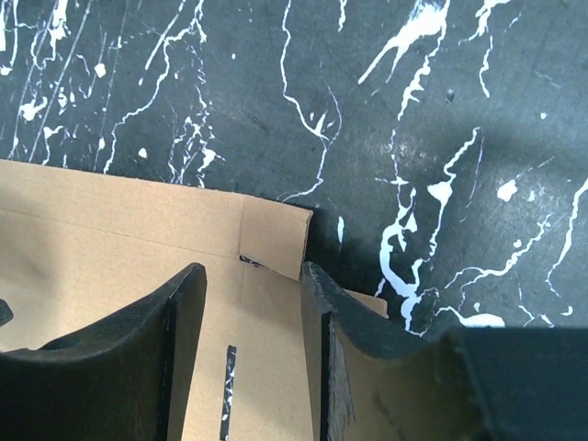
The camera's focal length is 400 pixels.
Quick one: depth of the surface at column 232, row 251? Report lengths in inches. Maybe 6.9 inches.
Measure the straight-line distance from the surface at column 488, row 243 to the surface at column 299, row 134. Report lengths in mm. I'd say 81 millimetres.
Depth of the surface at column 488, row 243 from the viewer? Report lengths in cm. That's 14.3 centimetres.
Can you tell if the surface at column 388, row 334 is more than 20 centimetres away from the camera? No.
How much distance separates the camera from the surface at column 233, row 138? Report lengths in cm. Maybe 17.2 centimetres.
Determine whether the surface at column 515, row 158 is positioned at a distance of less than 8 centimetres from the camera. No.
